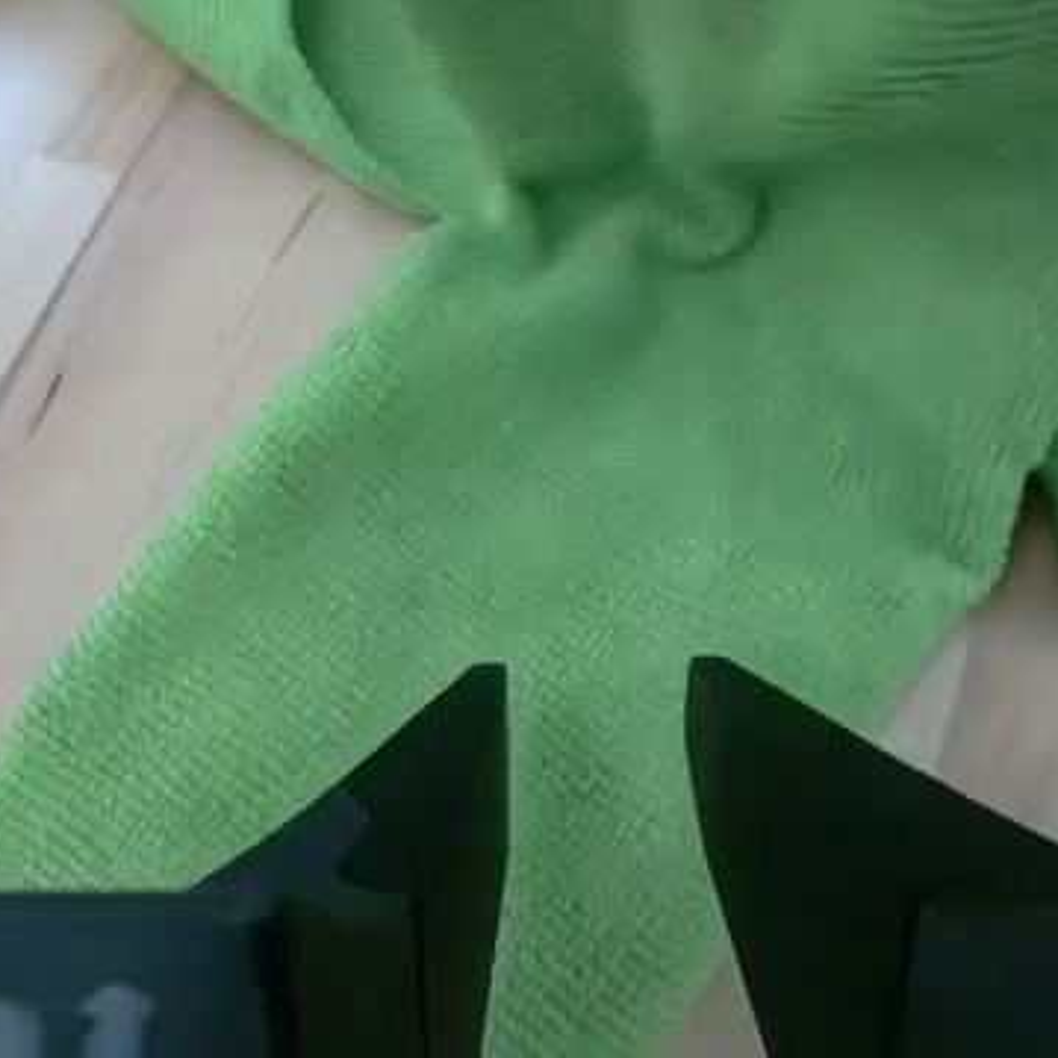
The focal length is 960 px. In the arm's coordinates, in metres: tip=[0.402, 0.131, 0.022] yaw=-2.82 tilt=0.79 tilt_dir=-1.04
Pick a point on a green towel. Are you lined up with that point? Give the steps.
Green towel: pixel (761, 316)
Going straight down, the gripper lands at: (608, 734)
Error right in the picture ≈ 0.026 m
Error up in the picture ≈ 0.058 m
Picture right, in the arm's axes = (cos(yaw), sin(yaw)) = (cos(-2.82), sin(-2.82)) = (-0.949, -0.316)
Picture up, in the arm's axes = (-sin(yaw), cos(yaw)) = (0.316, -0.949)
Move = error right × picture right + error up × picture up = 0.026 × (-0.949, -0.316) + 0.058 × (0.316, -0.949) = (-0.006, -0.063) m
New position = tip + move = (0.402, 0.131) + (-0.006, -0.063) = (0.396, 0.068) m
Distance to move = √((-0.006)² + (-0.063)²) = 0.063 m
Lined up (within 0.02 m)? 0.063 ≥ 0.02, so no
